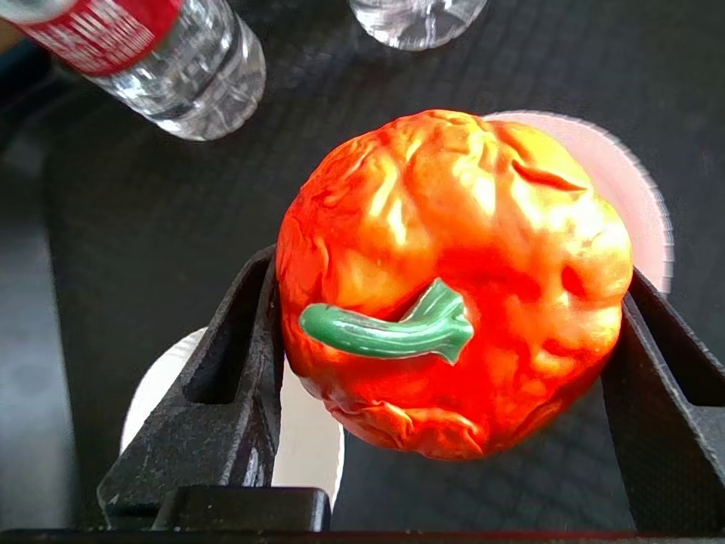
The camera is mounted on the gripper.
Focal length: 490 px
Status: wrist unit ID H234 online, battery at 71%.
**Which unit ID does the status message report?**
H234

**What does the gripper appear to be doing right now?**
It seems to be holding an item between its two black jaws above a dark surface.

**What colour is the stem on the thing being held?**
Green.

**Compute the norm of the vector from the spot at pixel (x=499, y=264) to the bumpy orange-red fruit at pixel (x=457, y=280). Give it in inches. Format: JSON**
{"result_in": 0.3}

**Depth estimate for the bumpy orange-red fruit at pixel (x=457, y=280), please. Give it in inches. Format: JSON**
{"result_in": 3.2}

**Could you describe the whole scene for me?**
A black two-jawed gripper holds a shiny, wrinkled orange-red object shaped like a pepper or pumpkin over a dark surface. Behind it are a pink round item and a white one, partly hidden. A clear bottle with a red label lies near the top left, and part of another clear item shows at the top edge.

